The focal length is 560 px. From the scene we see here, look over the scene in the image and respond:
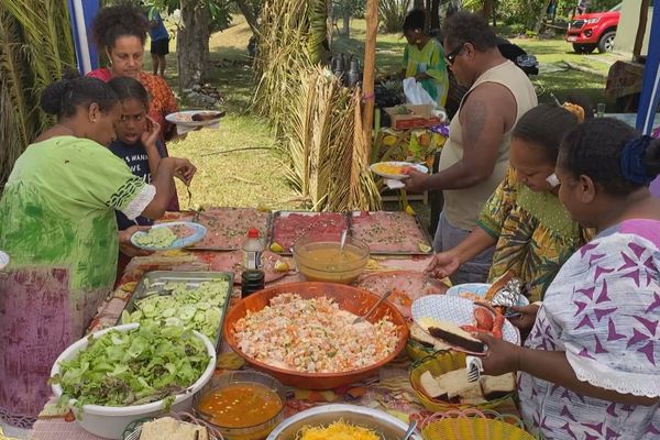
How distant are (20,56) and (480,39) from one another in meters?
3.46

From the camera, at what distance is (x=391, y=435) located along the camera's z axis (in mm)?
1646

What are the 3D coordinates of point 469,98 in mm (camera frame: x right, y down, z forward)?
(788, -689, 3178)

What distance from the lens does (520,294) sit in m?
2.33

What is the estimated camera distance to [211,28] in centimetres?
1226

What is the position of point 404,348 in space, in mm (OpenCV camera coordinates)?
(285, 492, 2154)

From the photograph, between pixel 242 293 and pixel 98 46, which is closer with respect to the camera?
pixel 242 293

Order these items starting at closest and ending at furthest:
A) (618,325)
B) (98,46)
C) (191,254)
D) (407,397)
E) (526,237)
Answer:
(618,325)
(407,397)
(526,237)
(191,254)
(98,46)

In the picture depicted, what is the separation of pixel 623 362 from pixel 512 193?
4.39 ft

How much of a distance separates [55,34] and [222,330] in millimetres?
3456

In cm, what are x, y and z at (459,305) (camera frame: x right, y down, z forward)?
(51, 33, 220)

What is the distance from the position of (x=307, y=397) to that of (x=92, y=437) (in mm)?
685

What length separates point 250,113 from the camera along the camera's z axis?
1034 cm

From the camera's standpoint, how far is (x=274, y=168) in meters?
7.96

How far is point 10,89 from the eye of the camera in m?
4.27

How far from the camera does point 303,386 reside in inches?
76.2

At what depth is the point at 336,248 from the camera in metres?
2.87

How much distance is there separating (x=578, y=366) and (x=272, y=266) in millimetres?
1703

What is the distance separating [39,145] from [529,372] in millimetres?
2125

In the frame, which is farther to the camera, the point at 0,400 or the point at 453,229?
the point at 453,229

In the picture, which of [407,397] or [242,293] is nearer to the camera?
[407,397]

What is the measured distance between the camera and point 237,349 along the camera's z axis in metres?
1.99

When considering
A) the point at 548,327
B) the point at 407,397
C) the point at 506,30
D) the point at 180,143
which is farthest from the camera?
the point at 506,30
